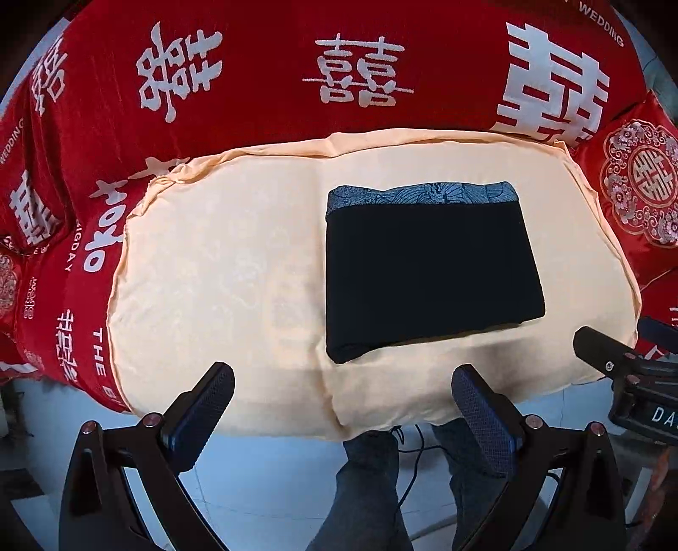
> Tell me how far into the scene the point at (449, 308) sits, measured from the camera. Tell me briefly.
Approximately 275 millimeters.
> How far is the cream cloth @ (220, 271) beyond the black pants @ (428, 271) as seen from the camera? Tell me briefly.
Looks like 94 millimeters.
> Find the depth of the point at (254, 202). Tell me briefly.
Estimated at 421 millimeters.
